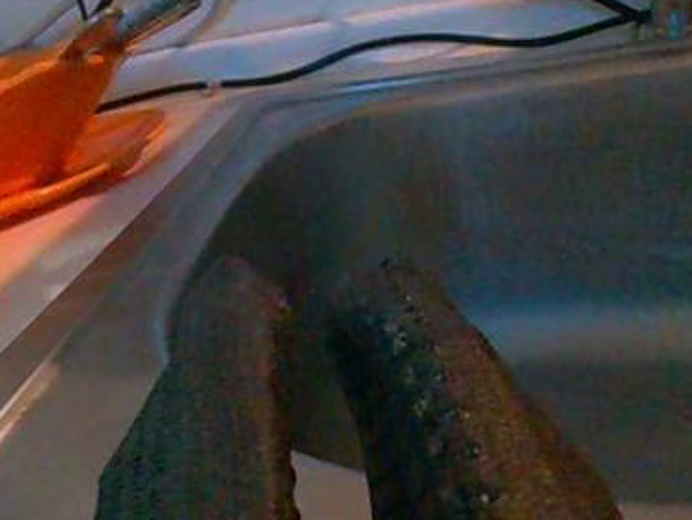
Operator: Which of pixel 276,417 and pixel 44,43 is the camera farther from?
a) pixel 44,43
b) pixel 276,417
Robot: a)
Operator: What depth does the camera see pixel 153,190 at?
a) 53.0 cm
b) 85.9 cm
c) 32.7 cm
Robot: c)
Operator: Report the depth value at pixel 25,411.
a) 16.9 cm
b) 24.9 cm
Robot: a)
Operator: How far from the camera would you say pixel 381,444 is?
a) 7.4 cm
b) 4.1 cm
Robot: a)
